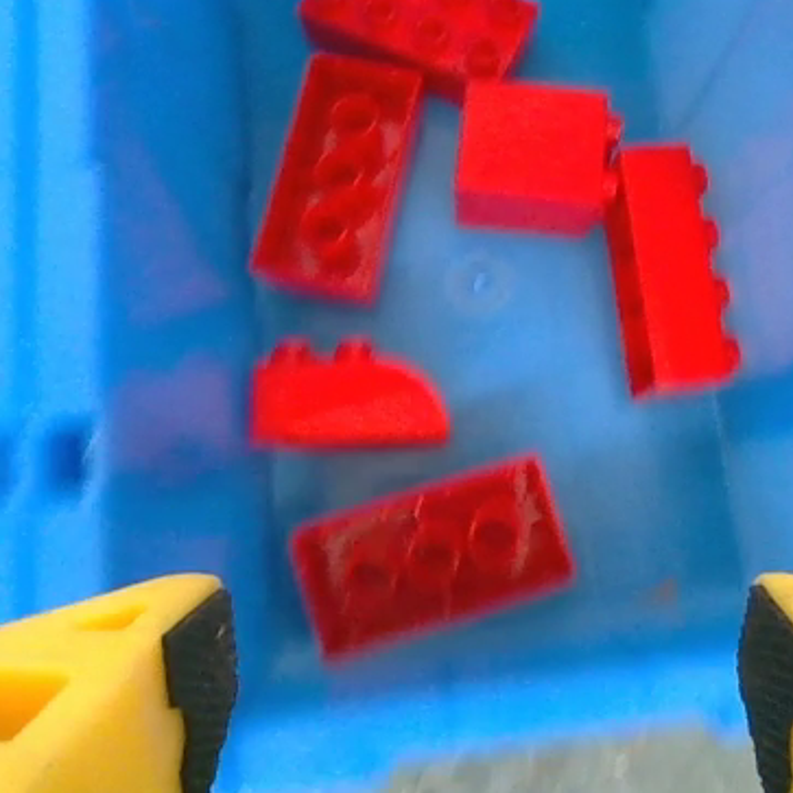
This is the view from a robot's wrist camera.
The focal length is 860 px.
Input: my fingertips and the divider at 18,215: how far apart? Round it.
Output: About 4 inches
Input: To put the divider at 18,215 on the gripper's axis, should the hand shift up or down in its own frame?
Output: Up
